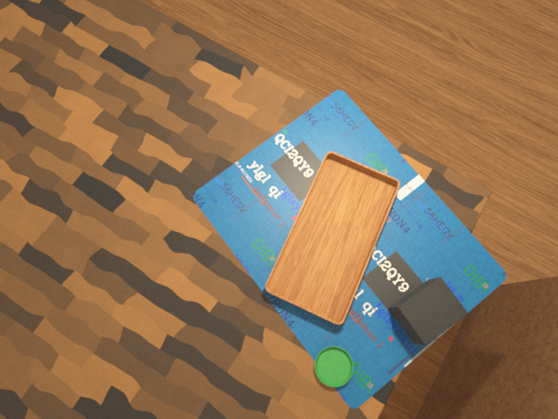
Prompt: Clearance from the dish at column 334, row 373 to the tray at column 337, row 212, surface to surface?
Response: 37 mm.

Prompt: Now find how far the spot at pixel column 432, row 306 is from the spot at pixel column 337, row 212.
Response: 235 mm.

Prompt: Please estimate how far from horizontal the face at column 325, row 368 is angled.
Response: 0°.

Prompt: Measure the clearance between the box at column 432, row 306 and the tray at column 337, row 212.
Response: 67 mm.

